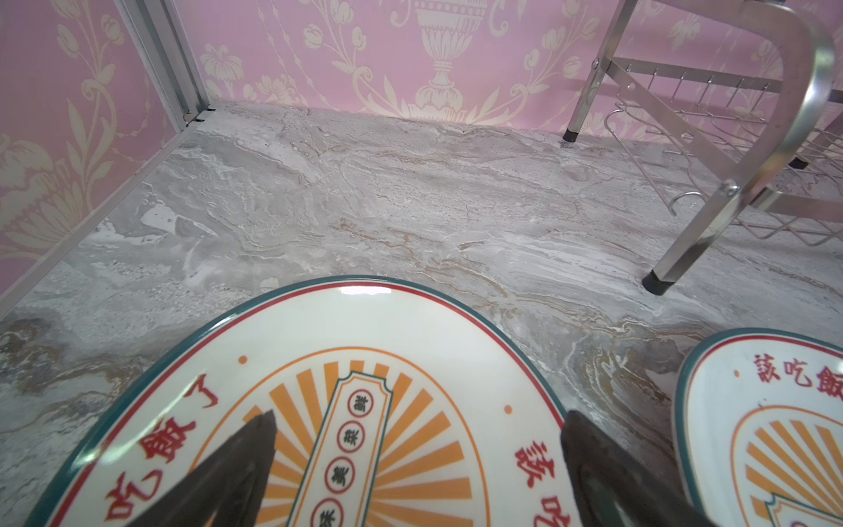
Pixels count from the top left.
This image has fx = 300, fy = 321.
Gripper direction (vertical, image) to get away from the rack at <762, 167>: down.
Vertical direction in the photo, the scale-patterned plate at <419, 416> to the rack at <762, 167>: up.
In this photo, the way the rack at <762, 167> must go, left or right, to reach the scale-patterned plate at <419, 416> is left.
